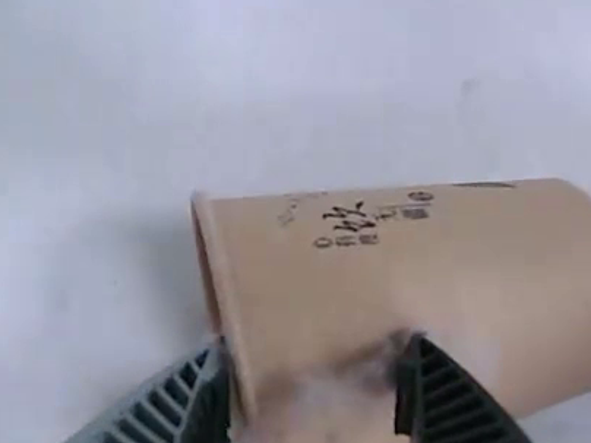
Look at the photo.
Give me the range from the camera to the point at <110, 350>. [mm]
Somewhere near 180 mm.
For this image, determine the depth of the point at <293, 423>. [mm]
119 mm.
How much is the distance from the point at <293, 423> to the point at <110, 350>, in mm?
approx 79 mm
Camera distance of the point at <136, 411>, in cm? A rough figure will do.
That's 11 cm.
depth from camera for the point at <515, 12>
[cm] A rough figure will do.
It's about 19 cm away.
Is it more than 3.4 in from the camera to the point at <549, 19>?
Yes.
